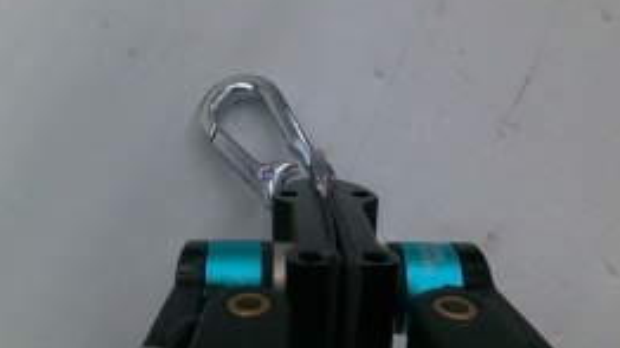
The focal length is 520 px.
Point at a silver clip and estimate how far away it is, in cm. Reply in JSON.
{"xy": [242, 88], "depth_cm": 14.2}
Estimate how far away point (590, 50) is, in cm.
14.6
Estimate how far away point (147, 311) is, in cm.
13.3
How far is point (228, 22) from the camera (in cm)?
14.7
